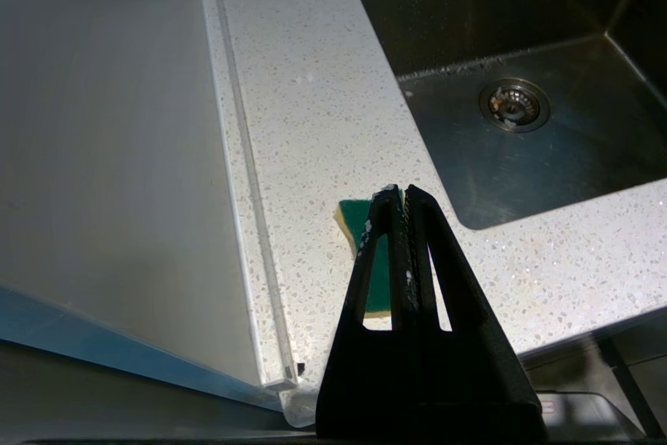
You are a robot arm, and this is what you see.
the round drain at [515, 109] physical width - 11.2 cm
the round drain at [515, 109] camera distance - 67.5 cm
